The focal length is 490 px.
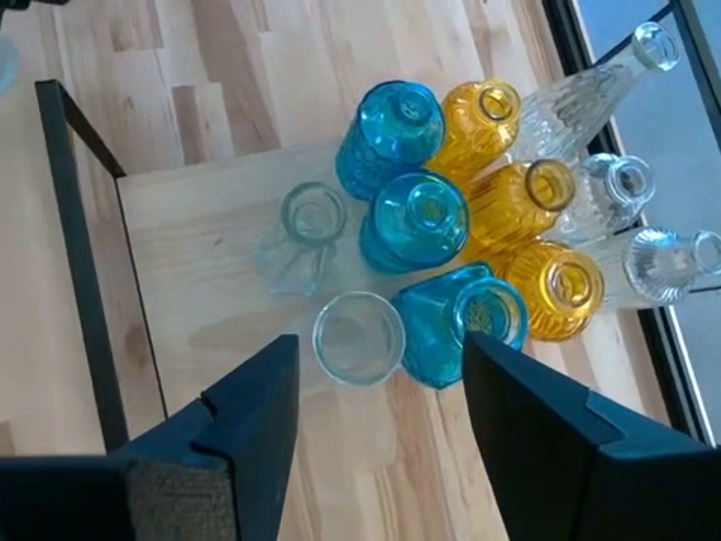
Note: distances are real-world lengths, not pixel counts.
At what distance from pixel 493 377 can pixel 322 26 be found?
473mm

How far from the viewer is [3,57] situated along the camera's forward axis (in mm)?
390

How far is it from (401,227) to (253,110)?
8.58 inches

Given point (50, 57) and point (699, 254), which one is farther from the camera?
point (50, 57)

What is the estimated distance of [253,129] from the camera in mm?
443

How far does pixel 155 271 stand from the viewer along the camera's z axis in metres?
0.359

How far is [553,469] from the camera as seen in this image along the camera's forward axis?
2.77 inches

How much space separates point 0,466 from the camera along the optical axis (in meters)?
0.034

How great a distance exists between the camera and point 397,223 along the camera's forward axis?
31.7 centimetres

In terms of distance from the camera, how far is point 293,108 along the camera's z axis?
45.6 cm

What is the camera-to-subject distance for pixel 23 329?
0.369 meters

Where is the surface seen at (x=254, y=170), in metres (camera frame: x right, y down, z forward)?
(-0.086, -0.081, 0.391)

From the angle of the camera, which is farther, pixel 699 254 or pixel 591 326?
pixel 591 326

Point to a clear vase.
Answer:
[358, 338]

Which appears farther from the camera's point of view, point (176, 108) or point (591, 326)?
point (591, 326)

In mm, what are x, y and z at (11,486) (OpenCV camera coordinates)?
(-25, 16, 34)

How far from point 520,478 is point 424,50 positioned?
495 mm

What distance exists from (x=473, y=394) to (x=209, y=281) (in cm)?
30.3
